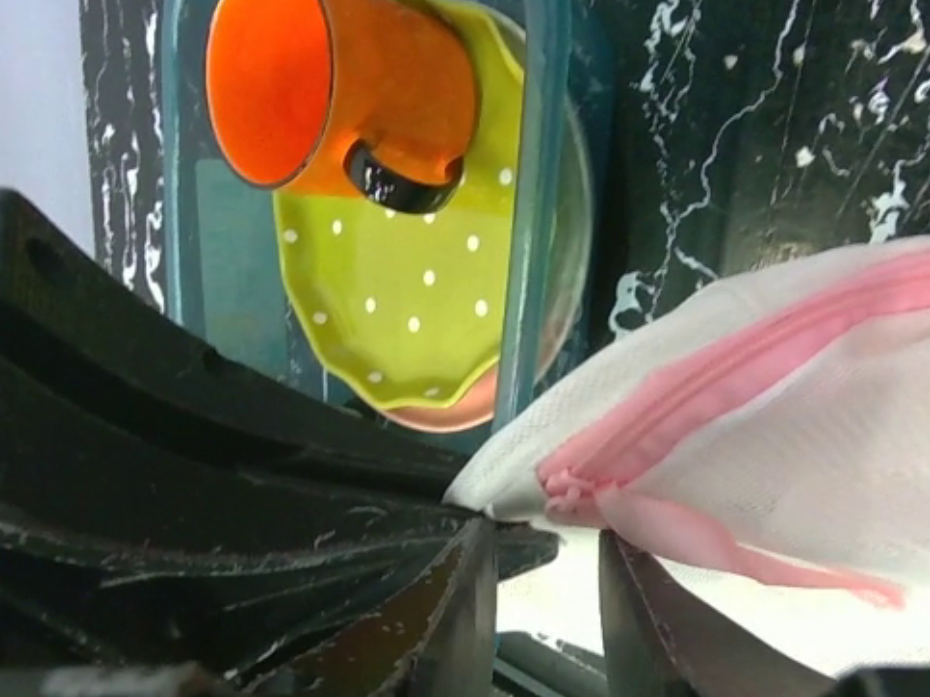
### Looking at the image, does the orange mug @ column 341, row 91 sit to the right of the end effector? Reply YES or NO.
NO

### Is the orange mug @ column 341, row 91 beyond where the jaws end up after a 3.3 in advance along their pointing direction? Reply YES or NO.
YES

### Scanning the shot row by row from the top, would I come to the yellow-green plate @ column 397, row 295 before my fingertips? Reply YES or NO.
YES

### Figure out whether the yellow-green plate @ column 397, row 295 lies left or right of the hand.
Left

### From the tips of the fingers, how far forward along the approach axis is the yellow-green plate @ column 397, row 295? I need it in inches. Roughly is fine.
9 in

